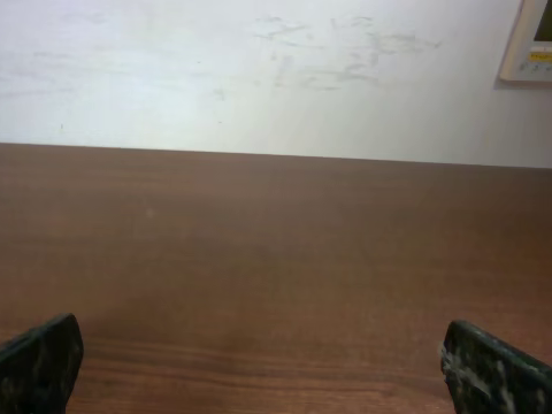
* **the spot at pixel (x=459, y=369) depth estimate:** 8.9 cm
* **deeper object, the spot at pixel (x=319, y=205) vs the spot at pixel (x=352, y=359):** the spot at pixel (x=319, y=205)
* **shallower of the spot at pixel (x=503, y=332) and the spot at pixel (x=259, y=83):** the spot at pixel (x=503, y=332)
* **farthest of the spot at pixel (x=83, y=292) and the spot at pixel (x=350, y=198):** the spot at pixel (x=350, y=198)
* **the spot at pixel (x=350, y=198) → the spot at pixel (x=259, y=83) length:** 22.4 cm
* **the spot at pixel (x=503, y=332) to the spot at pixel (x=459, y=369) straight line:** 28.6 cm
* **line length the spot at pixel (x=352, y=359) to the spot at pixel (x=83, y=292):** 24.2 cm
